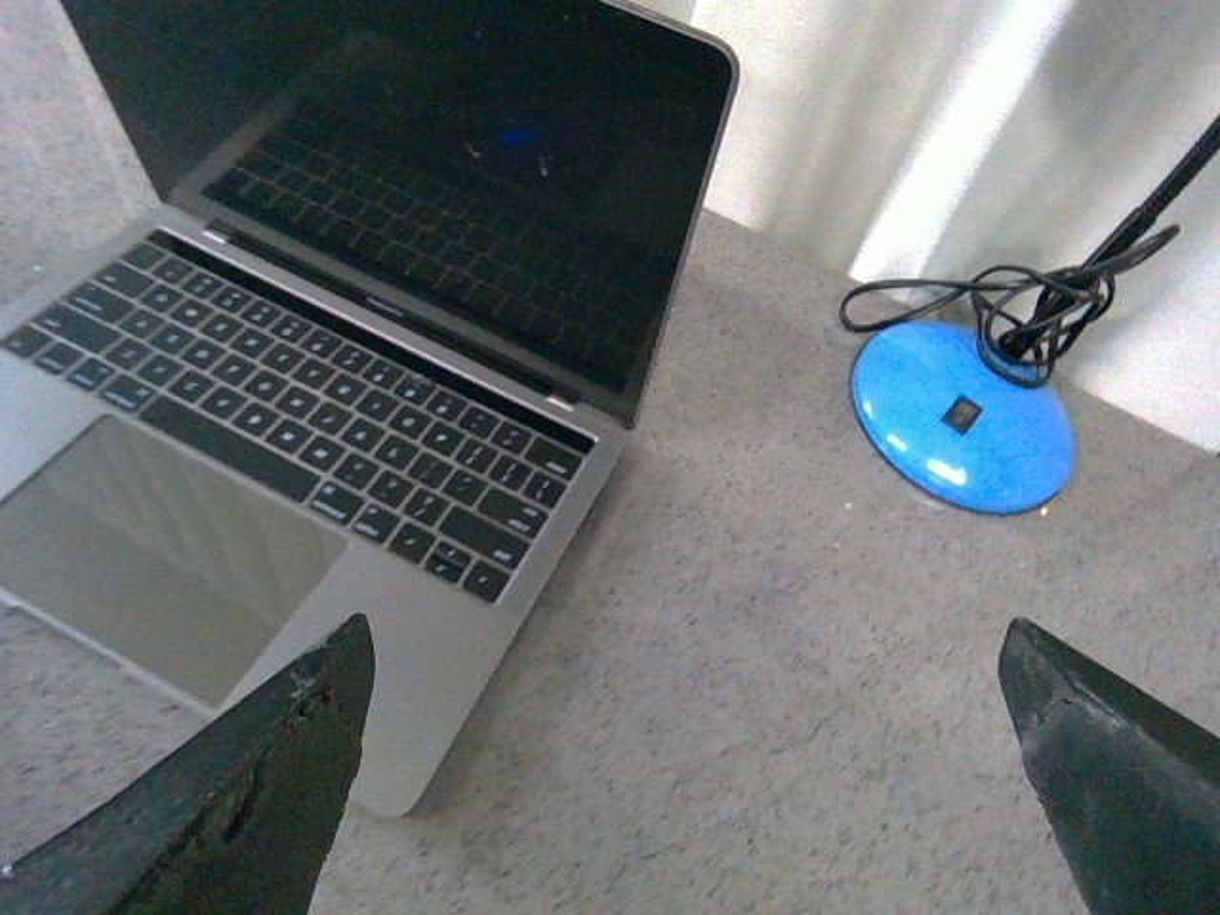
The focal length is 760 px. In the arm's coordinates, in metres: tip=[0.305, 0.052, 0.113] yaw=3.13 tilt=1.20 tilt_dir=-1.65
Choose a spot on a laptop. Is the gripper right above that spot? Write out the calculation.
Laptop: pixel (340, 386)
Where the gripper would land: (522, 906)
Offset right in the picture ≈ -0.111 m
Offset up in the picture ≈ 0.221 m
Picture right, in the arm's axes = (cos(yaw), sin(yaw)) = (cos(3.13), sin(3.13)) = (-1.000, 0.012)
Picture up, in the arm's axes = (-sin(yaw), cos(yaw)) = (-0.012, -1.000)
Move = offset right × picture right + offset up × picture up = -0.111 × (-1.000, 0.012) + 0.221 × (-0.012, -1.000) = (0.108, -0.222) m
Goal = tip + move = (0.305, 0.052) + (0.108, -0.222) = (0.413, -0.170) m
Length of the move = √(0.108² + (-0.222)²) = 0.247 m
Lined up (within 0.02 m)? 0.247 ≥ 0.02, so no
